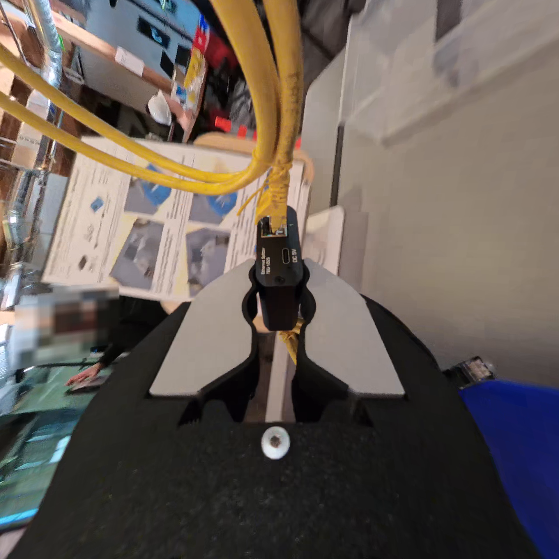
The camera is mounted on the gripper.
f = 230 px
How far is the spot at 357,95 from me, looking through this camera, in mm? I'd say 443 millimetres.
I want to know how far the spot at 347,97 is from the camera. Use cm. It's about 42.7 centimetres away.
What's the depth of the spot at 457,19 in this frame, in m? I'd say 0.361 metres.
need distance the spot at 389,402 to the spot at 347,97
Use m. 0.525 metres
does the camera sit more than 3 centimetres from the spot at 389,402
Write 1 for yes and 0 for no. 1
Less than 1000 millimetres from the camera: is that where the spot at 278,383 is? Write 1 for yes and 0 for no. 1
